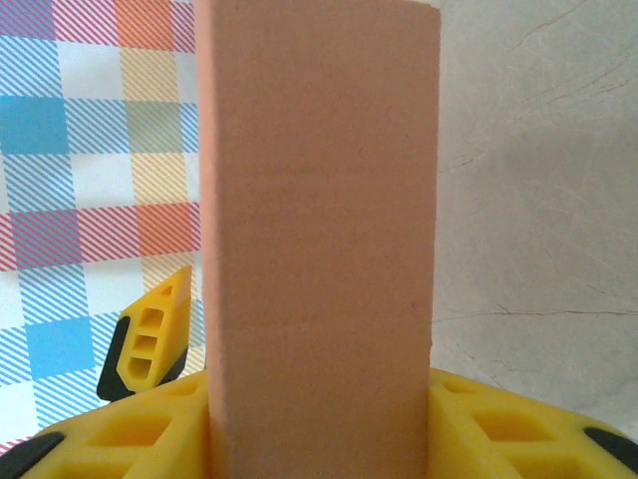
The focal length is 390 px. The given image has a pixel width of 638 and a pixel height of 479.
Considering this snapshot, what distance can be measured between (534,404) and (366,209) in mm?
47

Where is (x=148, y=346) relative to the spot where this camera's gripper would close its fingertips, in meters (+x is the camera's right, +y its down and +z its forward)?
(-0.083, 0.017, 0.099)

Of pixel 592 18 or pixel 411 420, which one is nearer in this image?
pixel 411 420

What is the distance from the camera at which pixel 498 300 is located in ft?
0.649

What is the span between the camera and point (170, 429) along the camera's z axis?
6.4 centimetres

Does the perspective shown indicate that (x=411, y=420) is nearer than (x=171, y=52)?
Yes

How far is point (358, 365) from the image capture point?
0.074m

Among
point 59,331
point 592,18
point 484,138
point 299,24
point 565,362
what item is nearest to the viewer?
point 299,24

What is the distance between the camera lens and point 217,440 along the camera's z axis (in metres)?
0.071

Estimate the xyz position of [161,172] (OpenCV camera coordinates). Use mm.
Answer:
(-264, -119, 677)

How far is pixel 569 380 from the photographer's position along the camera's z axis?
6.60 inches

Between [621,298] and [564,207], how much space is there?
0.041 meters

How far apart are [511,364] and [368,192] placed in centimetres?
16.7

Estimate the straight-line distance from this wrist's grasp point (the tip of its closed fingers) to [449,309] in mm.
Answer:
160

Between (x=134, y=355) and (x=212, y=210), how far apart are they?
0.152m

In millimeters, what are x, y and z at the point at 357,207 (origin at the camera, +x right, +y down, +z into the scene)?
(8, -6, 72)

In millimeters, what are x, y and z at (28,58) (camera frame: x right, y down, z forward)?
(-435, -278, 591)

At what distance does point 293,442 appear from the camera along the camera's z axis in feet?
0.239

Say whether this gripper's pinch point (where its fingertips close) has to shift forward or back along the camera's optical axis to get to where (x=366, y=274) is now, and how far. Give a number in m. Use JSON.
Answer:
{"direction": "back", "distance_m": 0.020}

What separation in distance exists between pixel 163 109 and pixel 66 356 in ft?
1.445

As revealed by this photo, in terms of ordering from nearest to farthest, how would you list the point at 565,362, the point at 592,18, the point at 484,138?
the point at 592,18
the point at 565,362
the point at 484,138

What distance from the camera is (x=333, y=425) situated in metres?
0.074

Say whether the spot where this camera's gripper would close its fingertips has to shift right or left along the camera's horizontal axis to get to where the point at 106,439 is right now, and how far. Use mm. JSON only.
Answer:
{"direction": "left", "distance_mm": 37}

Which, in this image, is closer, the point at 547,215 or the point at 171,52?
the point at 547,215

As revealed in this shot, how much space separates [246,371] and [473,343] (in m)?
0.182

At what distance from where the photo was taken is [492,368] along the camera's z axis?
20.5 centimetres

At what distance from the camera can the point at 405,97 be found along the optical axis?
0.239ft
